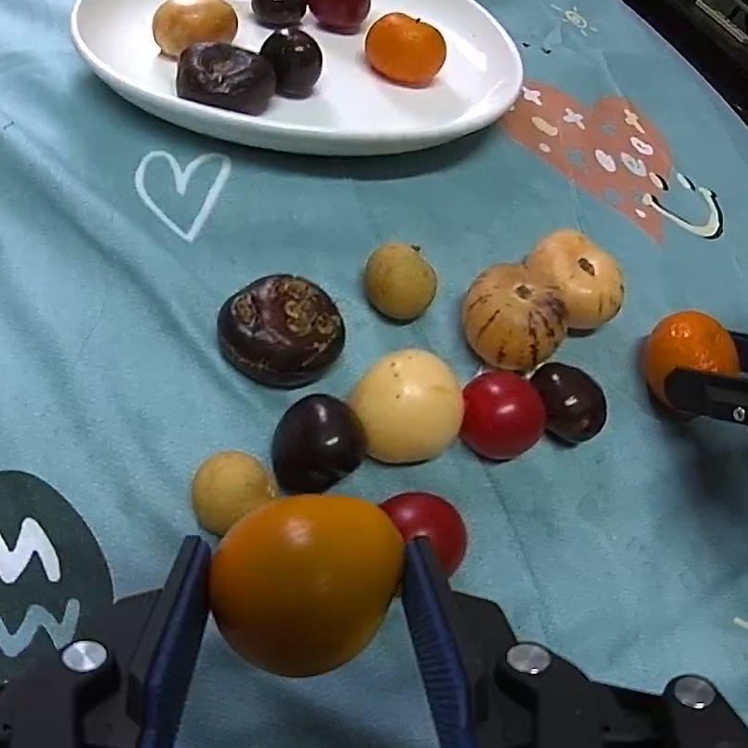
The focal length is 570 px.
1. What's the grasp width for the tan round fruit @ 399,281?
0.026 m
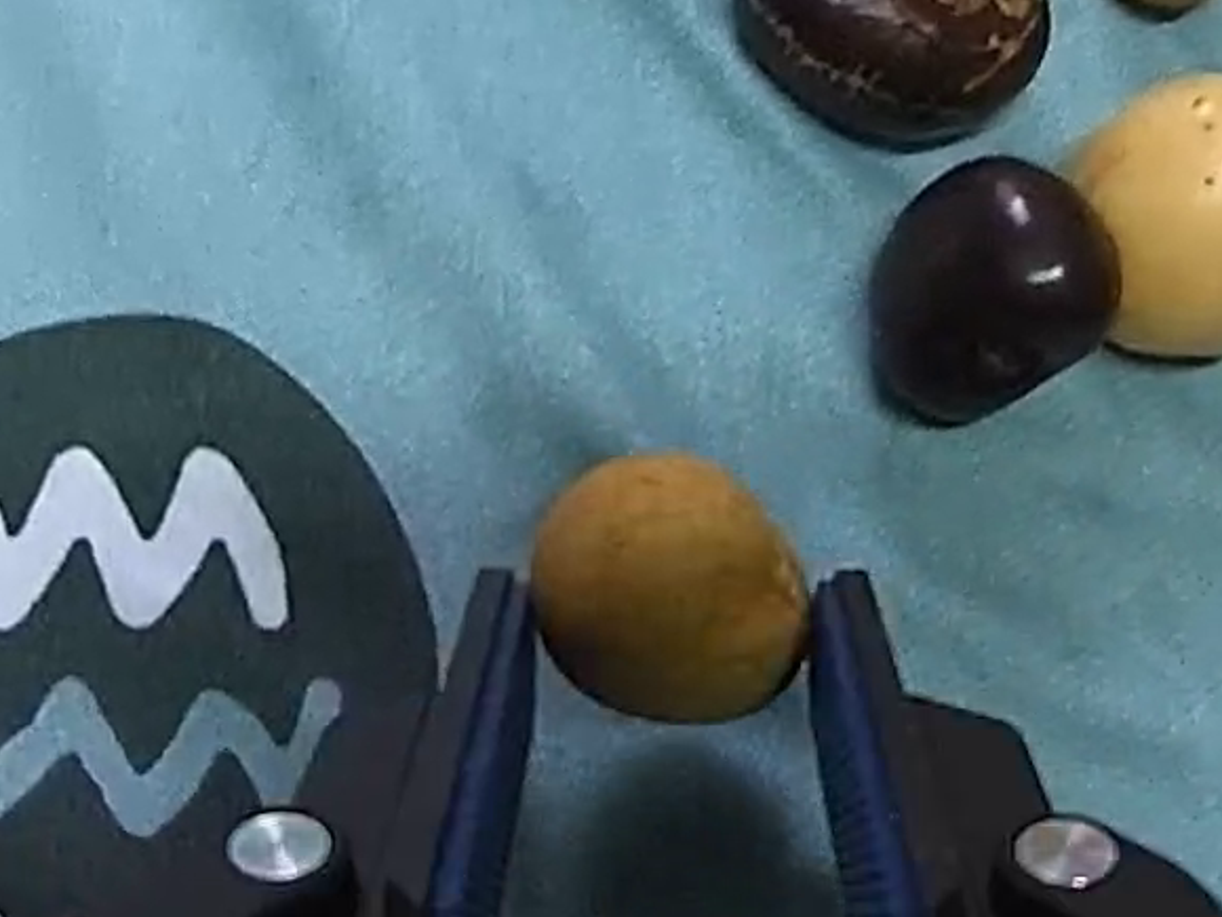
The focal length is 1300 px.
2. What's the grasp width for the big dark fruit @ 999,275?
0.031 m
